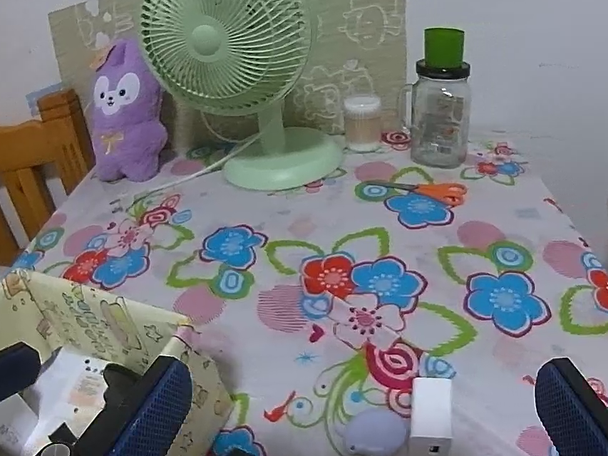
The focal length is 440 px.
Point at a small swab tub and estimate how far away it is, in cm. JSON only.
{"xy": [363, 122], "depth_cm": 62.1}
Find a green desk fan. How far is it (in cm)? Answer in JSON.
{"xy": [231, 37], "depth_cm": 40.5}
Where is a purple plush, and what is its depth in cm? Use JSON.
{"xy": [127, 115], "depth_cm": 56.1}
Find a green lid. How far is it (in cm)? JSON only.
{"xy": [444, 48], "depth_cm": 50.6}
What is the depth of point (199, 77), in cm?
44.1
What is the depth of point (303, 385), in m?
0.32
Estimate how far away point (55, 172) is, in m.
0.69
